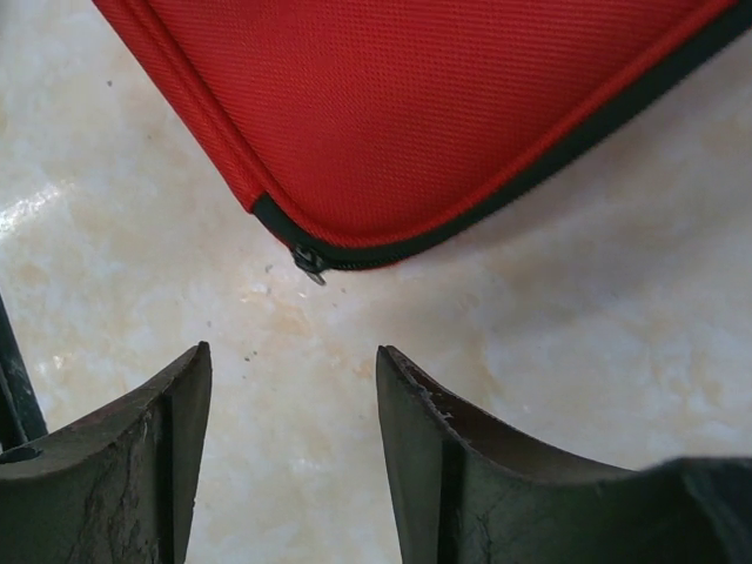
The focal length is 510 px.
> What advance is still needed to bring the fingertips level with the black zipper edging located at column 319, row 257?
2.6 cm.
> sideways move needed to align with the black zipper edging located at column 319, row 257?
0.8 cm right.
